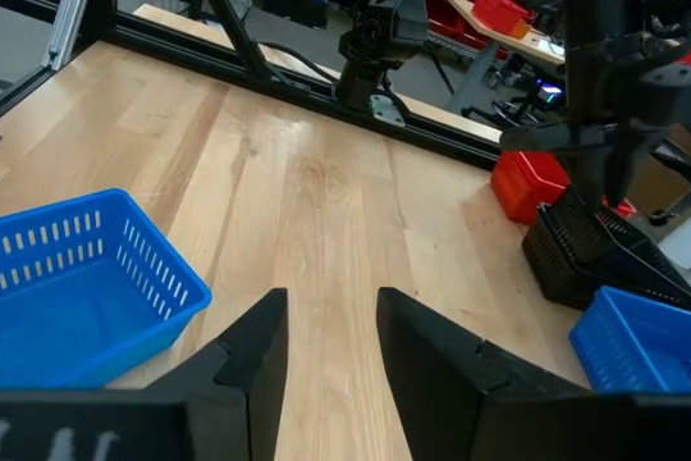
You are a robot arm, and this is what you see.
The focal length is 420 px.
> Would the centre of the photo get closer to the blue basket located at column 36, row 299 if the blue basket located at column 36, row 299 were nudged slightly rightward?
yes
> If I push the black basket located at column 570, row 281 from its left side, will it move away from the centre or toward the centre of the photo?
away from the centre
